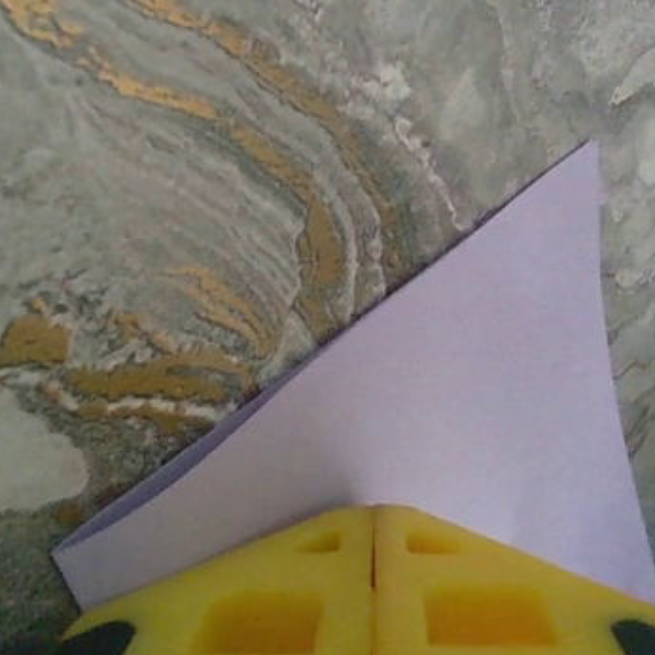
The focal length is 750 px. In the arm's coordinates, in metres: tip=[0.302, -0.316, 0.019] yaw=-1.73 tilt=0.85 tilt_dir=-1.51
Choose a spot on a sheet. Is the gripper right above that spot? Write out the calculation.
Sheet: pixel (481, 383)
Where the gripper would land: (347, 536)
Gap right in the image ~ 0.028 m
Gap up in the image ~ 0.013 m
Image right, in the arm's axes = (cos(yaw), sin(yaw)) = (cos(-1.73), sin(-1.73)) = (-0.159, -0.987)
Image up, in the arm's axes = (-sin(yaw), cos(yaw)) = (0.987, -0.159)
Move = gap right * image right + gap up * image up = 0.028 * (-0.159, -0.987) + 0.013 * (0.987, -0.159) = (0.008, -0.030) m
New position = tip + move = (0.302, -0.316) + (0.008, -0.030) = (0.310, -0.346) m
Length of the move = sqrt(0.008**2 + (-0.030)**2) = 0.031 m
Lined up (within 0.02 m)? 0.031 >= 0.02, so no
